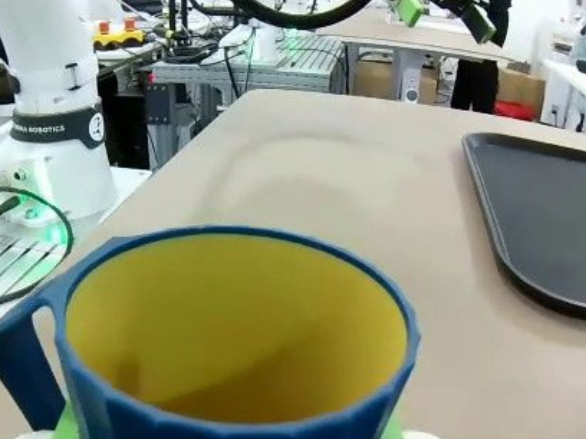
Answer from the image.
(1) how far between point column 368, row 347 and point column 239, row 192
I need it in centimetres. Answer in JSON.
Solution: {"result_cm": 33.4}
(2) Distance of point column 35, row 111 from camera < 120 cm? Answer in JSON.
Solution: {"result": true}
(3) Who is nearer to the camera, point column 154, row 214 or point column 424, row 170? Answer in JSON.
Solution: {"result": "point column 154, row 214"}
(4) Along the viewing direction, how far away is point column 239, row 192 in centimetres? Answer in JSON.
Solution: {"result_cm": 43.9}
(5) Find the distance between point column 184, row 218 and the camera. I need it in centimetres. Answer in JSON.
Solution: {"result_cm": 39.3}
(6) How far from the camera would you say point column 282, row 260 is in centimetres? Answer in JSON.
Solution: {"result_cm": 12.8}
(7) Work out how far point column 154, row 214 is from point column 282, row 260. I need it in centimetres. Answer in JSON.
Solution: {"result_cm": 28.9}
